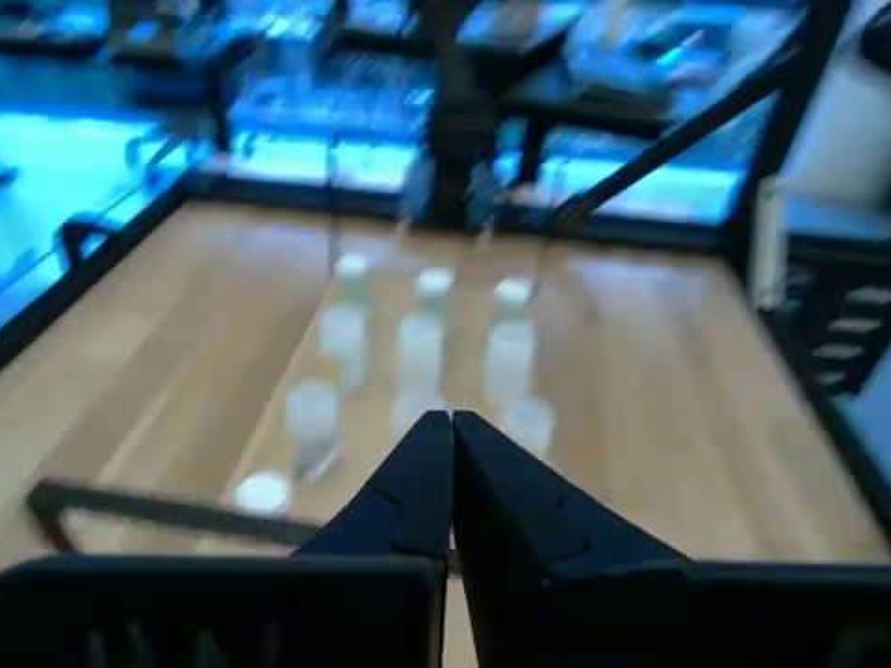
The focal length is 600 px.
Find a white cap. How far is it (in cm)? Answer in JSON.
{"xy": [264, 490], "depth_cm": 29.8}
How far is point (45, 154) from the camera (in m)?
3.027
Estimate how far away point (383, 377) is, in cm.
46.2
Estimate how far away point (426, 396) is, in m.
0.446
